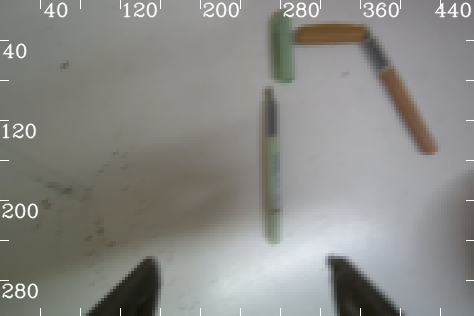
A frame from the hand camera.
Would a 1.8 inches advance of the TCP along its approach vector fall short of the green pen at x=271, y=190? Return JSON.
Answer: {"value": true}
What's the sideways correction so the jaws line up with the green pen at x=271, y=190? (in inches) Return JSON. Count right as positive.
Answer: {"right_in": 0.9}
